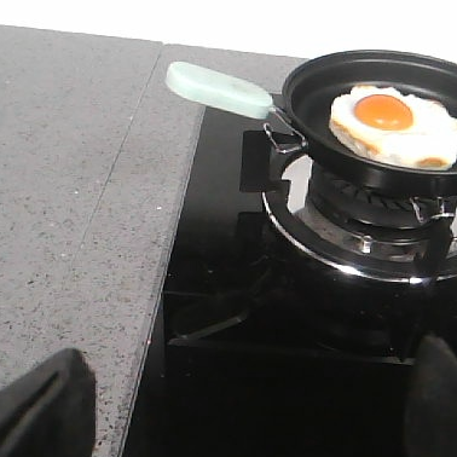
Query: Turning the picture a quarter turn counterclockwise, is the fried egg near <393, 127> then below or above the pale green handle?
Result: Above.
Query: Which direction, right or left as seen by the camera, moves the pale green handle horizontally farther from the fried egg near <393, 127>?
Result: Left.
